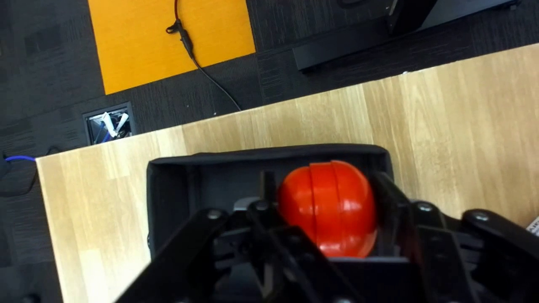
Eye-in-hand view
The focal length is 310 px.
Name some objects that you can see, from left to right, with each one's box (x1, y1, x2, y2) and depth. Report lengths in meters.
1. black fabric box: [147, 144, 393, 258]; 0.248 m
2. black cable: [166, 0, 242, 111]; 1.060 m

